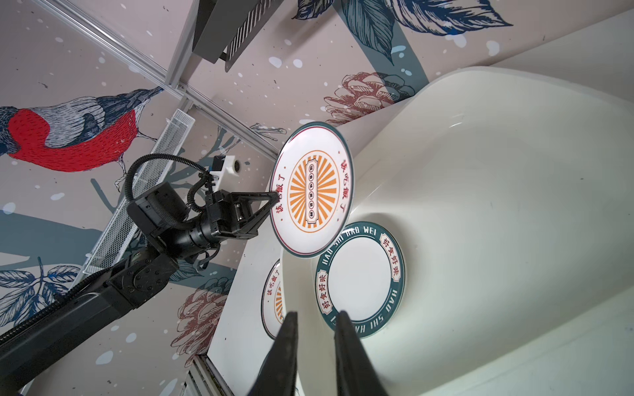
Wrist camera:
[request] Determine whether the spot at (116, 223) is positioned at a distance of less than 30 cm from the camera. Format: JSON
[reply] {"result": false}
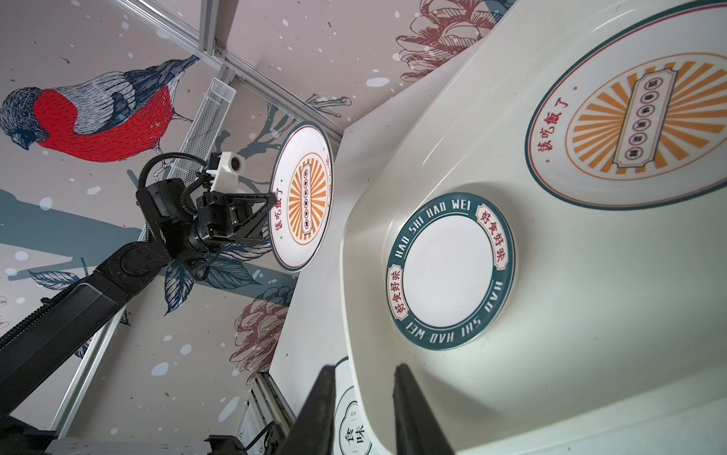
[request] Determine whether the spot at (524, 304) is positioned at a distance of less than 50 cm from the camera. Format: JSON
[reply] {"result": true}
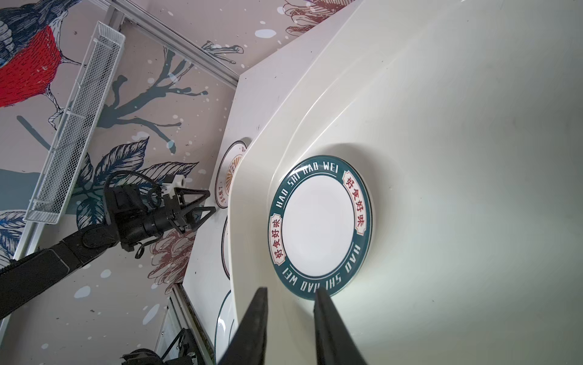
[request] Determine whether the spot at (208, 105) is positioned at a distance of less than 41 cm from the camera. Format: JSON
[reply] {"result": false}
